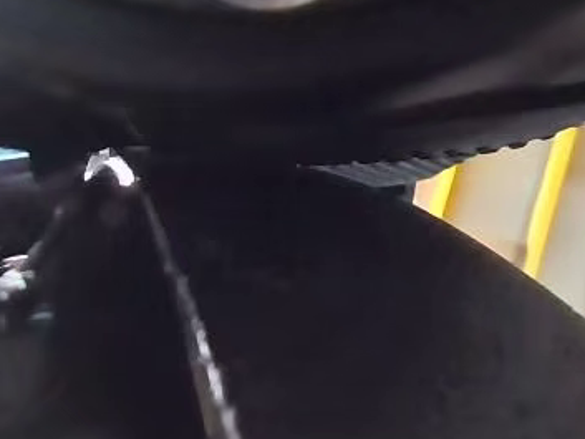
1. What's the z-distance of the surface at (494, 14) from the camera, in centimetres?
Somewhere near 5.5 centimetres.
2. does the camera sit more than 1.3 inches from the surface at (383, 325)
Yep.
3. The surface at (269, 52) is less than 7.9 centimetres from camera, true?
Yep.
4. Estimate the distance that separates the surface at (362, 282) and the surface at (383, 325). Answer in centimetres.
Around 0.7 centimetres.
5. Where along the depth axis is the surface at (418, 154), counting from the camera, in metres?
Around 0.072 metres.
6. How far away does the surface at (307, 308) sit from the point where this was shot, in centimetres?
Somewhere near 6.2 centimetres.
